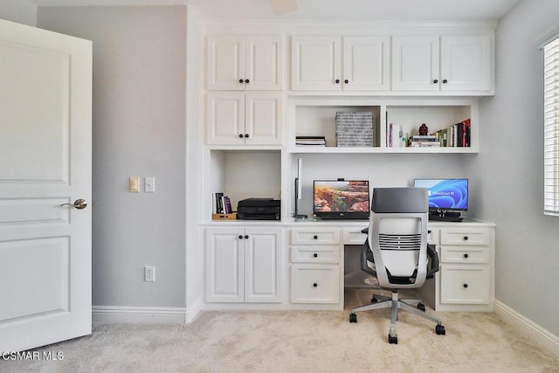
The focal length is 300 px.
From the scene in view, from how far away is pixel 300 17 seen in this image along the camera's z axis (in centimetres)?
260

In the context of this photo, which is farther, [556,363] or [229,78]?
[229,78]

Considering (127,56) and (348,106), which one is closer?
(127,56)

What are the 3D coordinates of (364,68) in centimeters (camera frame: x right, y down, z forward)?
(76, -106, 268)

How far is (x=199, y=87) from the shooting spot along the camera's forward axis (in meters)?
2.64

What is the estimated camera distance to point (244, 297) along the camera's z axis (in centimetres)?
261

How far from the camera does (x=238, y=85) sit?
2.68 meters

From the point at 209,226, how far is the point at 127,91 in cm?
130

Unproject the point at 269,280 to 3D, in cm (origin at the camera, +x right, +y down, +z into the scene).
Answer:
(-9, 83, 261)

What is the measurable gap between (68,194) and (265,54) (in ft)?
6.32

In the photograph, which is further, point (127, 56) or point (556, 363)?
point (127, 56)

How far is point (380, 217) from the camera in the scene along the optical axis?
220cm

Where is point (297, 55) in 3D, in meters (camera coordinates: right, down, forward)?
(0.16, -1.18, 2.68)

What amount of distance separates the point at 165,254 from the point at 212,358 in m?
0.90

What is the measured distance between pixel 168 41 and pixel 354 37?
1599 millimetres

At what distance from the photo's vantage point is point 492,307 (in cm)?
258

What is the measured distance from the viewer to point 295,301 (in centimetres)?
261

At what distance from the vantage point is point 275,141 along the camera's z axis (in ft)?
8.82

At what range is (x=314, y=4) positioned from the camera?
2402 millimetres

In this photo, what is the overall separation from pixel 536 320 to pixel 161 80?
3.34m

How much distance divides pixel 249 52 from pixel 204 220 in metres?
1.55
